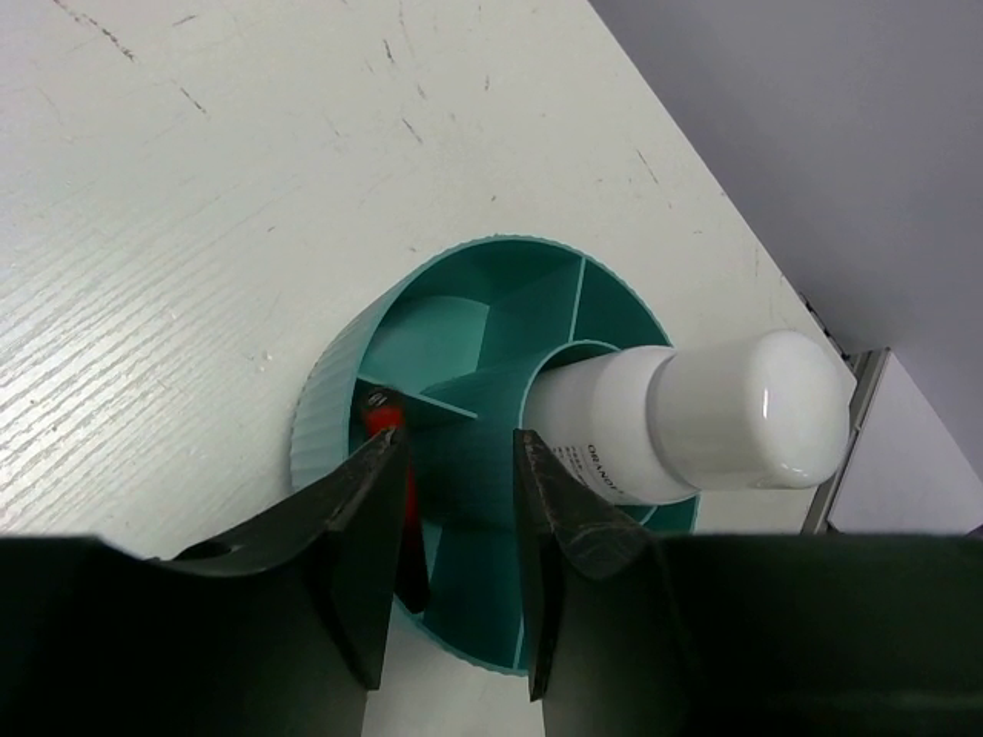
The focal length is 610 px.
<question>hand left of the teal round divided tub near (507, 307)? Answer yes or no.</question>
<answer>yes</answer>
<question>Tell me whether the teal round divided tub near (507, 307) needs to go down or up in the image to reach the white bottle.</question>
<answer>down</answer>
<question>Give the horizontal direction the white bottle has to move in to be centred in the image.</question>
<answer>left</answer>
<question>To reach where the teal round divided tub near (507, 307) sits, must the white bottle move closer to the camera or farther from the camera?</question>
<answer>farther</answer>
